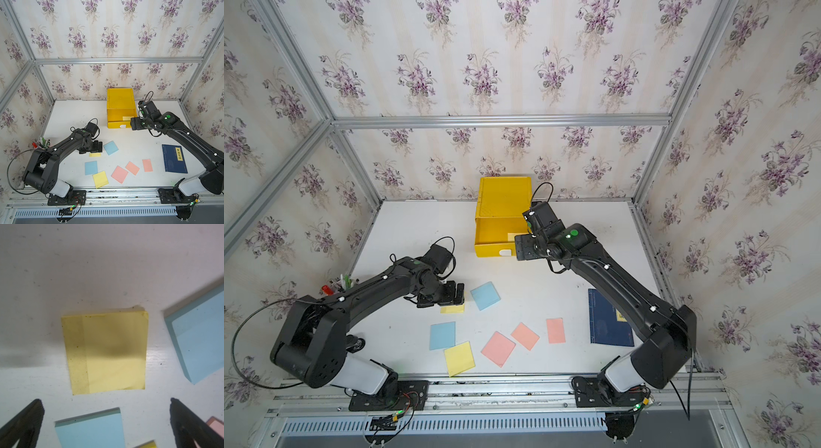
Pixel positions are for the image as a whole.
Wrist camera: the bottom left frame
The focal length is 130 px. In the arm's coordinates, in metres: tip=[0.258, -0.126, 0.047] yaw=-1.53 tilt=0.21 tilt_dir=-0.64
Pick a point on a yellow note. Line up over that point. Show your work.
Yellow note: at (106, 351)
Going straight down, the gripper lands at: (104, 375)
Gap right in the picture: about 0.002 m
Gap up in the picture: about 0.024 m
Picture right, in the arm's axes = (cos(yaw), sin(yaw)) = (cos(-1.53), sin(-1.53)) = (0.041, -0.999)
Picture up, in the arm's axes = (-sin(yaw), cos(yaw)) = (0.999, 0.041)
Move = gap right * picture right + gap up * picture up = 0.002 * (0.041, -0.999) + 0.024 * (0.999, 0.041) = (0.024, -0.001) m
Goal = tip + move = (0.258, -0.126) + (0.024, -0.001) = (0.282, -0.127) m
Length of the move = sqrt(0.024^2 + (-0.001)^2) = 0.024 m
Lined up before the move (within 0.02 m)? 0.024 >= 0.02, so no
